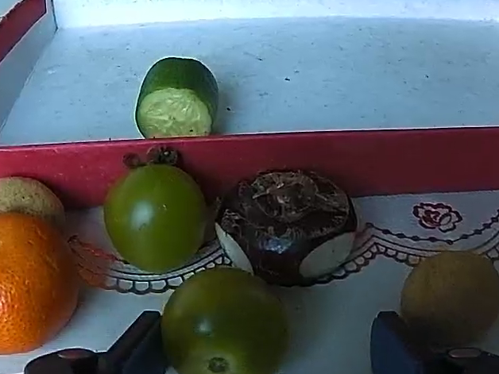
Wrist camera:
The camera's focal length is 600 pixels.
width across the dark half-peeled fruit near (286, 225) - 4.5 cm
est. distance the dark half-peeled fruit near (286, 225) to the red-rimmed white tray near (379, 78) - 14.8 cm
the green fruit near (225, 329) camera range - 14.1 cm
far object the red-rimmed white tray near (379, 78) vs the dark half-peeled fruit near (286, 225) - The red-rimmed white tray
